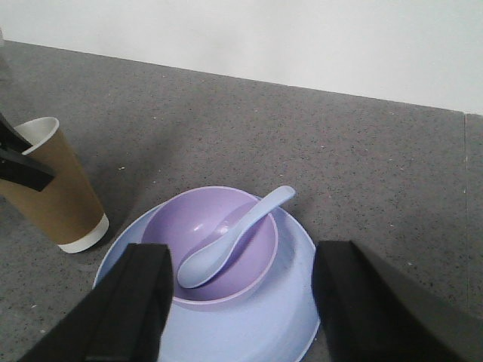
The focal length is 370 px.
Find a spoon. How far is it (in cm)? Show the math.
Location: (226, 242)
Edge pixels: (180, 284), (295, 192)
Size in pixels = √((295 - 180)² + (284 - 192)²) = 147 px
Real size ≈ 14.9 cm
Depth = focal length · real size / size in pixels = 370 · 14.9 / 147 = 37.5 cm
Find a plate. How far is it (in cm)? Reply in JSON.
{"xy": [280, 323], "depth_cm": 35.0}
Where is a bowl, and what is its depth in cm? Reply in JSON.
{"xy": [241, 261], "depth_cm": 39.5}
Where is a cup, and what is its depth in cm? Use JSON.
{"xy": [54, 190], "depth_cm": 34.0}
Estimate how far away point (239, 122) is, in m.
0.586
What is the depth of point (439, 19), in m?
0.499
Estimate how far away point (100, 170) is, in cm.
52.8
